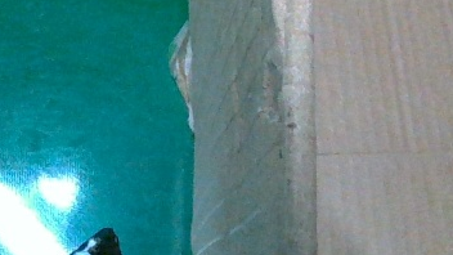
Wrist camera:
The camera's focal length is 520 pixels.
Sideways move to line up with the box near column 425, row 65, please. 0.071 m right
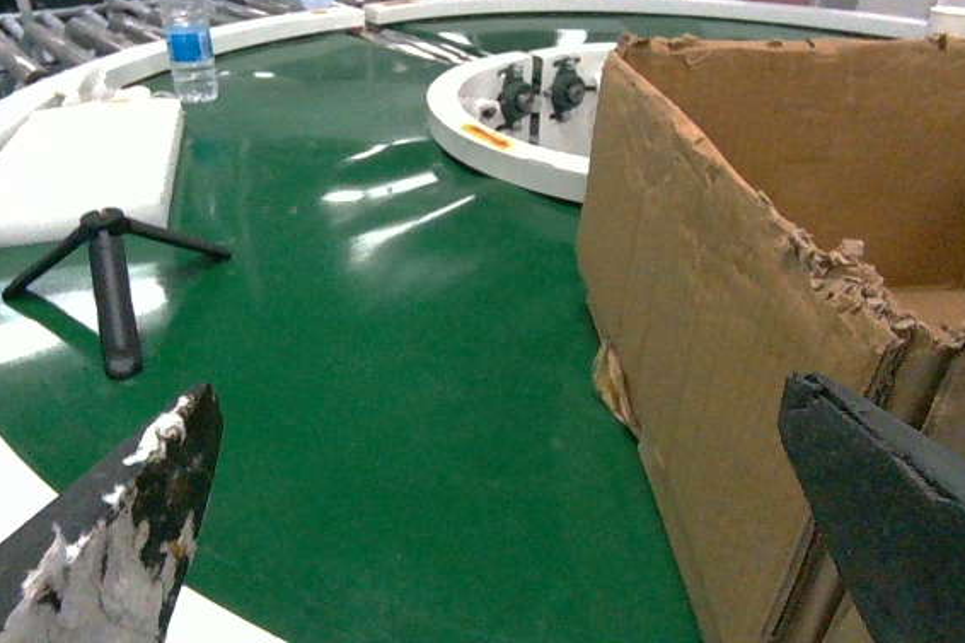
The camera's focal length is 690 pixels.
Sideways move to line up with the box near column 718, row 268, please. 0.097 m right
